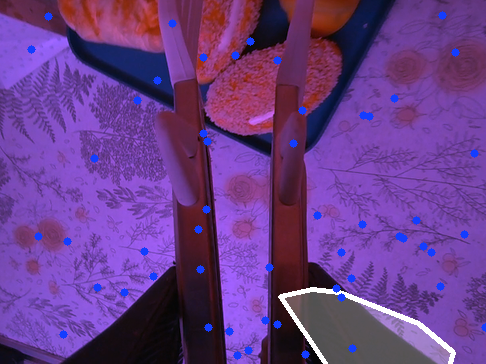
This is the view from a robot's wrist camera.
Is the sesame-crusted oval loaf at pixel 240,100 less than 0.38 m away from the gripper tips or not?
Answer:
yes
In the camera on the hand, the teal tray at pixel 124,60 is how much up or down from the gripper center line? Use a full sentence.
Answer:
In the end effector frame, the vertical misalignment between the approach axis and the teal tray at pixel 124,60 is 0.035 m up.
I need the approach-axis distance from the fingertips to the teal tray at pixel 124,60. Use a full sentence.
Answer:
Counting only the direction the gripper points, the teal tray at pixel 124,60 is ahead of the jaw tips by 0.250 m.
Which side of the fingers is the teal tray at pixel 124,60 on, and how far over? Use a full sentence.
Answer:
Centering the tool tip on the teal tray at pixel 124,60 calls for a sideways translation of 0.114 m to the left.
